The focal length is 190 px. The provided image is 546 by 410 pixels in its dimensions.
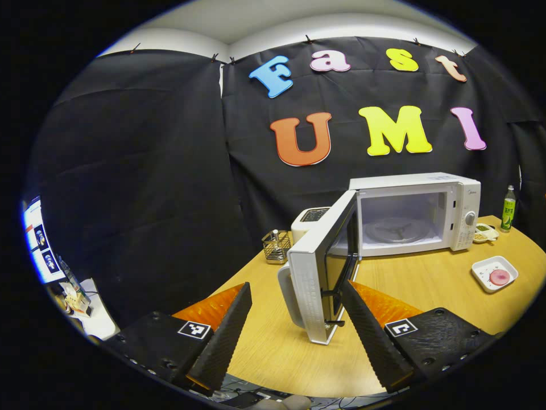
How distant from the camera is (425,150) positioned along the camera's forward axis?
58.7 cm

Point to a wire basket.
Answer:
(274, 246)

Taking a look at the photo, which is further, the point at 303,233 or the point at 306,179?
the point at 306,179

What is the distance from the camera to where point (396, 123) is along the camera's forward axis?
62.6cm

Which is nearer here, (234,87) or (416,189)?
(416,189)

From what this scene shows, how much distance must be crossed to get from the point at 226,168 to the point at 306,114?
50.4cm

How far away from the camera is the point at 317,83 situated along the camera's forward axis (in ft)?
2.378

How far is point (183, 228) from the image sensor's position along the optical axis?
77.4 centimetres

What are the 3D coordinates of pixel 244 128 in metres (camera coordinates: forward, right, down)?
(0.877, -0.160, -0.450)

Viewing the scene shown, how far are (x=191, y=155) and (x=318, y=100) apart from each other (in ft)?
2.249

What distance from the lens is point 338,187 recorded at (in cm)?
77.5

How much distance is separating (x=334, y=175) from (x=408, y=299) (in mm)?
646

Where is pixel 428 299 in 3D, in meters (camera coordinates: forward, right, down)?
(0.218, 0.307, 0.224)

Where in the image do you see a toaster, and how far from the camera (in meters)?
[310, 214], 0.550 meters

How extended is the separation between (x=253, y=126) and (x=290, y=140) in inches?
8.74

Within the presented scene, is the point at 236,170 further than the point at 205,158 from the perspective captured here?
Yes

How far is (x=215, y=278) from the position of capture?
0.846 meters

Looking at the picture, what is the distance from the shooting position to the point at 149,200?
26.77 inches

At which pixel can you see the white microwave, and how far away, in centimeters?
[415,213], 50.5 centimeters

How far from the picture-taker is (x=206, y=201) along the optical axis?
2.737 feet
